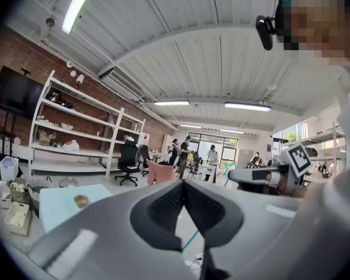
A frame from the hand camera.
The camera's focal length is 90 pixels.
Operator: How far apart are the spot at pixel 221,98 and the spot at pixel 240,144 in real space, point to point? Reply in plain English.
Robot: The direct distance between the spot at pixel 221,98 and the spot at pixel 240,144 works out to 3.3 m.
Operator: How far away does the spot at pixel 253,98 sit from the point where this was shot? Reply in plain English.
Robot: By my estimate, the spot at pixel 253,98 is 1.8 m from the camera.
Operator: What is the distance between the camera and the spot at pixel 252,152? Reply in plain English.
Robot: Looking through the camera, the spot at pixel 252,152 is about 4.1 m away.
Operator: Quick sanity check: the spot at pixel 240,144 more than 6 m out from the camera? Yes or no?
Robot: no
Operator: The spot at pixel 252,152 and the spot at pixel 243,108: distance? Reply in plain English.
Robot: The spot at pixel 252,152 and the spot at pixel 243,108 sit about 3.6 m from each other.
